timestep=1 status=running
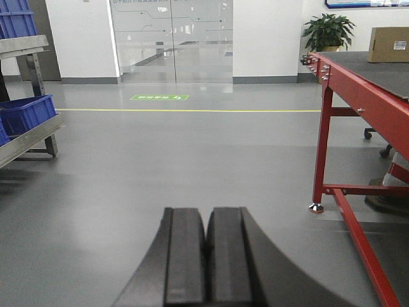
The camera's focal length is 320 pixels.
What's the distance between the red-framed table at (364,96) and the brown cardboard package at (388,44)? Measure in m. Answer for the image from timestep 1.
about 0.60 m
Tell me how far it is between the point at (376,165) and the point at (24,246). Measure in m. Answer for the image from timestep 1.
about 2.08 m
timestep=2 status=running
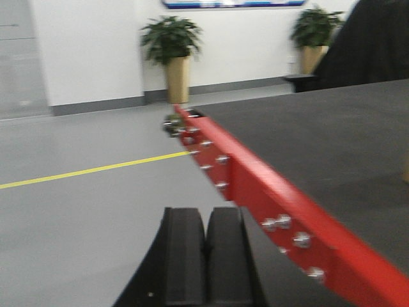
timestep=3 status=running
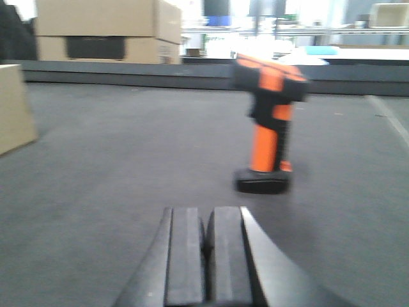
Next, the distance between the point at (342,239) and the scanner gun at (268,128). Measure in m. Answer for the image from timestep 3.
about 0.16 m
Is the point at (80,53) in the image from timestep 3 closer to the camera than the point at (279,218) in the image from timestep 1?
yes
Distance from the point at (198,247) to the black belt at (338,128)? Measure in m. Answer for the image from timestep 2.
about 0.69 m
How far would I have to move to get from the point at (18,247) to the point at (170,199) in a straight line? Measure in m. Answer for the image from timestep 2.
about 0.76 m
